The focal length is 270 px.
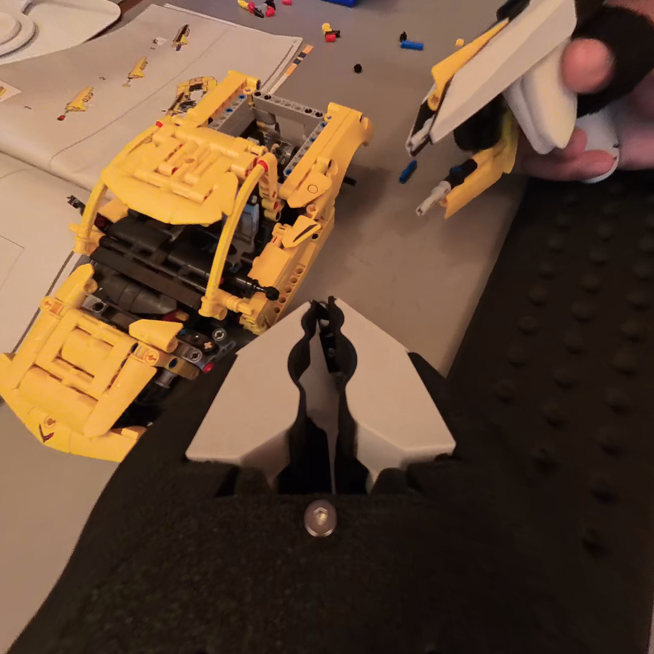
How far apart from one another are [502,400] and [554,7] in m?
0.164

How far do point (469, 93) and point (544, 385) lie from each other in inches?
5.57

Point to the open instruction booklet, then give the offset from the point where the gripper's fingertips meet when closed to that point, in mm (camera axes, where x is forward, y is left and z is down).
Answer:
(106, 88), offset (97, 201, -202)

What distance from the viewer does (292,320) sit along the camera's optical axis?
11.3 centimetres

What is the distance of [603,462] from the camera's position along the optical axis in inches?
4.98

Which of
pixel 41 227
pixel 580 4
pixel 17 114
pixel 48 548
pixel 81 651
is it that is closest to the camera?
pixel 81 651

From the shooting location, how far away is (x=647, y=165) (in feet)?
0.554

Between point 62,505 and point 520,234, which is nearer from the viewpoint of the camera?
point 62,505

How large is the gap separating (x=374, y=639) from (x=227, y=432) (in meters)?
0.047

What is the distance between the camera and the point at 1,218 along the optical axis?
0.579 feet

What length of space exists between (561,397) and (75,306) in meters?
0.251

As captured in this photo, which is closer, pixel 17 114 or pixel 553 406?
pixel 553 406

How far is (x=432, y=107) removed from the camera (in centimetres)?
13.1

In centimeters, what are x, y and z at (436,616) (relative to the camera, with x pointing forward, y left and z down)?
(3.9, -1.6, 4.1)

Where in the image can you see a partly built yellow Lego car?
(198, 247)

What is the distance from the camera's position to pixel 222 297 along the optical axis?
13.8cm

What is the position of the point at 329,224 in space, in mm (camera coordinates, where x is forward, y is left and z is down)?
(195, -2, -72)

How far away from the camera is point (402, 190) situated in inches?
8.70

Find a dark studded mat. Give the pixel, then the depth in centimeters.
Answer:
[566, 318], 15.6 centimeters

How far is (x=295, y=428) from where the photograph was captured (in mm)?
71
